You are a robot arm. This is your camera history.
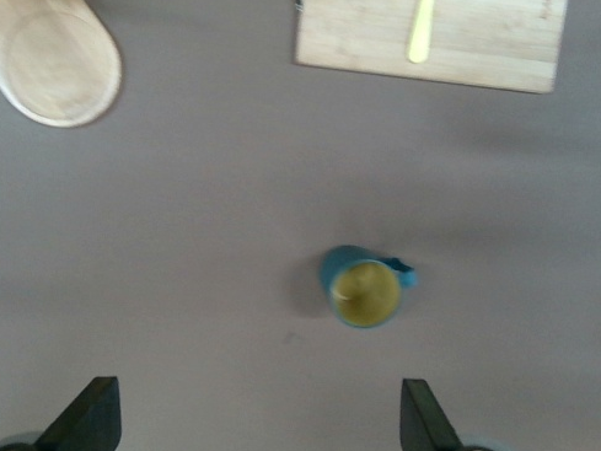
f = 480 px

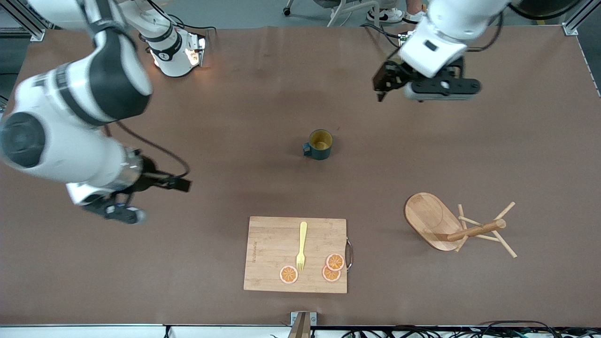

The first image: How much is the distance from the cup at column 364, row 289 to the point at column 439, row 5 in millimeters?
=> 356 mm
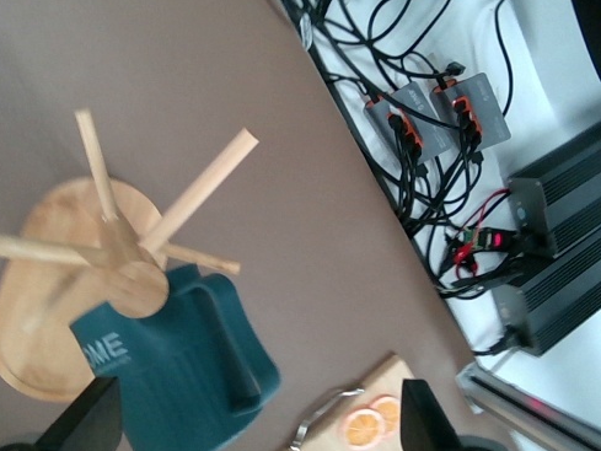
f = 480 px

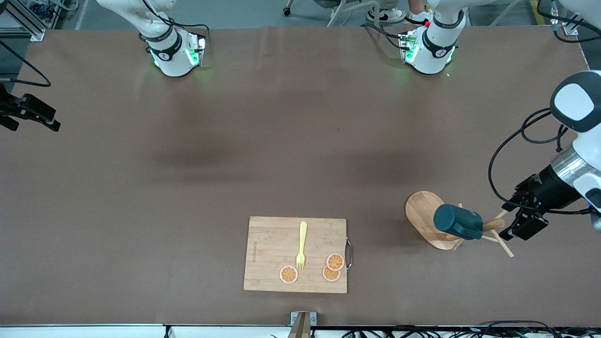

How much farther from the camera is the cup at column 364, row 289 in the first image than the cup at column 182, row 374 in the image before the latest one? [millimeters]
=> 379 mm
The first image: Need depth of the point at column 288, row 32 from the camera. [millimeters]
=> 574 mm
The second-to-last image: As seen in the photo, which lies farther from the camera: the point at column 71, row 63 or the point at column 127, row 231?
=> the point at column 71, row 63
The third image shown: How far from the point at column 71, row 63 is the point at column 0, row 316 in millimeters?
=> 237 mm
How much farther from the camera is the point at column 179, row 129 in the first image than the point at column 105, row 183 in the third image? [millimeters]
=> 256 mm
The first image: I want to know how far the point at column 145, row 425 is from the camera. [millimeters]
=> 631 mm
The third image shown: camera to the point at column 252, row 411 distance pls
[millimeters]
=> 225 mm
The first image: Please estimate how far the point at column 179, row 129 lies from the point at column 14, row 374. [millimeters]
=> 378 mm
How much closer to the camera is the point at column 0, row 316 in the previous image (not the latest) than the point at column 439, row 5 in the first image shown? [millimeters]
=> 157 mm
